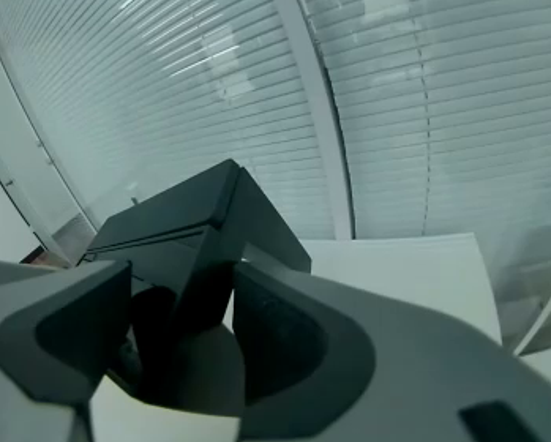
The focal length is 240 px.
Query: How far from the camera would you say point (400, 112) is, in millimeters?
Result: 374 millimeters
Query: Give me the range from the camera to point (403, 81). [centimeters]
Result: 33.7 centimeters
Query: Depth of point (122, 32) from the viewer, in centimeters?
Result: 32.5 centimeters
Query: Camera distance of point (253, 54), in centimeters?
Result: 34.5 centimeters
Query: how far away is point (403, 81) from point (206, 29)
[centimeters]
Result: 34.3 centimeters
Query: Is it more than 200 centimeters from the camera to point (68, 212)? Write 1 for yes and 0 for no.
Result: 0
